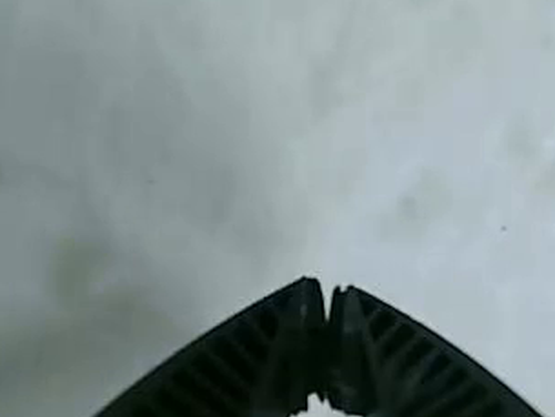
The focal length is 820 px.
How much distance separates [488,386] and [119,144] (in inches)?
3.45

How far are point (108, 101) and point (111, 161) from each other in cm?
1.1

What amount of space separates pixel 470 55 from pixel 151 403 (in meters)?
0.109

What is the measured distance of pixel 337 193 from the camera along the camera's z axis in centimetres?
17.1

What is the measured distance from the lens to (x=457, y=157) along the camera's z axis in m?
0.177

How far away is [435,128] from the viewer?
0.576 ft

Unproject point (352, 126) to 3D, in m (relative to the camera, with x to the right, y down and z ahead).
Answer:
(0.016, -0.017, 0.171)

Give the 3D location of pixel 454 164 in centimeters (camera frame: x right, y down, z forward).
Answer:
(3.9, -1.0, 17.7)

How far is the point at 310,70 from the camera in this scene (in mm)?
169

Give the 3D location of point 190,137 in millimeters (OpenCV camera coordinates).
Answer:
(-17, -14, 164)

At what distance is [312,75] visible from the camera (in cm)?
16.9

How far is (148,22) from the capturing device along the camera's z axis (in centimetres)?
16.1

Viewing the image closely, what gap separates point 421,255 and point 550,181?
0.037m

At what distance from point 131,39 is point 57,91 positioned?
0.017m

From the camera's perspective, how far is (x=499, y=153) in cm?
18.0

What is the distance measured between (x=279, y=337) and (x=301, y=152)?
0.187 ft

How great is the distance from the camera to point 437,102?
17.6cm

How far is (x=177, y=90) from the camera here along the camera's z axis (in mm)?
162
